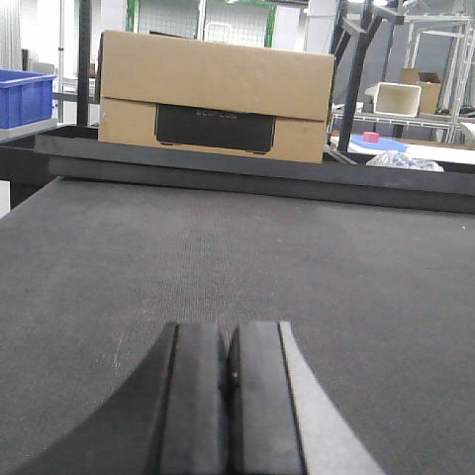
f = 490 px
the cardboard box at (215, 94) how wide
Give it in cm. A rough figure will do.

From the image, the width of the cardboard box at (215, 94) is estimated at 21 cm.

What is the real-world size of the cardboard box at (215, 94) at its longest? Give it in cm. A rough figure will do.

The span of the cardboard box at (215, 94) along its longest direction is 46 cm.

Where along the depth axis is the belt at (309, 267), counting from the camera? Give it in cm. A rough figure will do.

Seen from the camera, the belt at (309, 267) lies at a depth of 65 cm.

